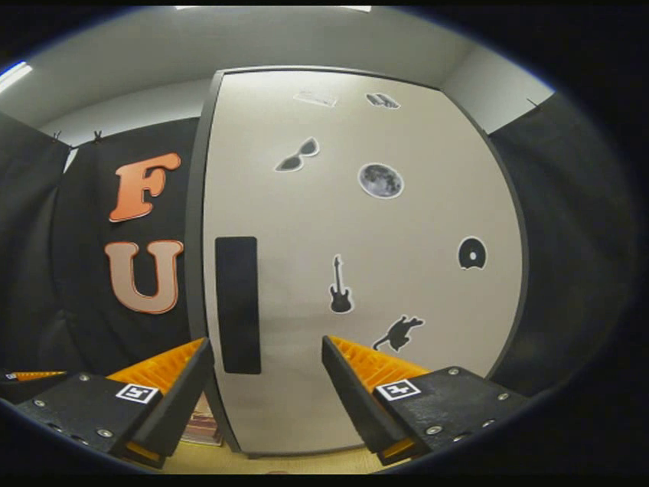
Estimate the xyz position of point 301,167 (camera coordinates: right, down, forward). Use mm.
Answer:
(-15, -67, 182)

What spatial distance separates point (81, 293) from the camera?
295 mm

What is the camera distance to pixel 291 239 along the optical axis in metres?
0.171

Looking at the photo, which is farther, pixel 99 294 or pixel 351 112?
pixel 99 294

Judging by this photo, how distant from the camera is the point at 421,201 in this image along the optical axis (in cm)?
19.5

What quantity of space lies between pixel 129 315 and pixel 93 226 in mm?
224

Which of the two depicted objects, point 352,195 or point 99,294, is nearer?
point 352,195

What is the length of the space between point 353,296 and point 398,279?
38mm

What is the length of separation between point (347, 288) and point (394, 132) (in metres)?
0.164

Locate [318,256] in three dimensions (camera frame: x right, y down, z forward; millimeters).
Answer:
(-4, 11, 173)

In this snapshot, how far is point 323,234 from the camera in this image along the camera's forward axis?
176 millimetres

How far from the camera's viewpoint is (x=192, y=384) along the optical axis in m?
0.081

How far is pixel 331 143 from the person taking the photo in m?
0.190

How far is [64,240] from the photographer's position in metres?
0.281

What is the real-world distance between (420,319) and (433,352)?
0.040m

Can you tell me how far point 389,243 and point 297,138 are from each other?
12.0 cm

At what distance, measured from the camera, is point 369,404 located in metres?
0.066

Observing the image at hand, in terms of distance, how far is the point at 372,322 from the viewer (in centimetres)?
17.3

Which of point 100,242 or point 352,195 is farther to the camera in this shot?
point 100,242

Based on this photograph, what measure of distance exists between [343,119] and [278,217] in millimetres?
122

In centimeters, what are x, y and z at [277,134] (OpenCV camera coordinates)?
(-3.5, -10.4, 18.3)
